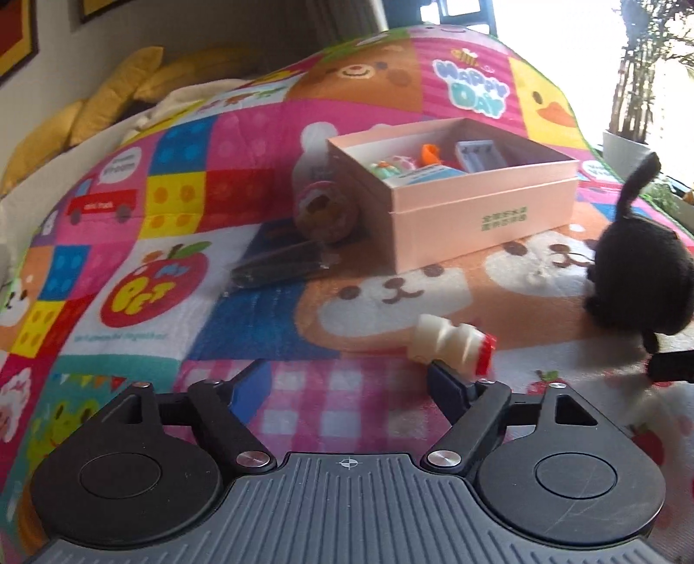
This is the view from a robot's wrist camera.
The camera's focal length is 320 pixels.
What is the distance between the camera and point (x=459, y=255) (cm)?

Approx. 24.3 cm.

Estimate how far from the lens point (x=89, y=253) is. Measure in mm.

Approx. 363 mm.

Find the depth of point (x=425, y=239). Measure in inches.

Approx. 8.9 in.

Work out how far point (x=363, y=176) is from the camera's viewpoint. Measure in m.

Approx. 0.249 m.

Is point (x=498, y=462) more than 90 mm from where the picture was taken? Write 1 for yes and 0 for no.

0

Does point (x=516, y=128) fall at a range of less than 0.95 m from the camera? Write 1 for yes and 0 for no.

1

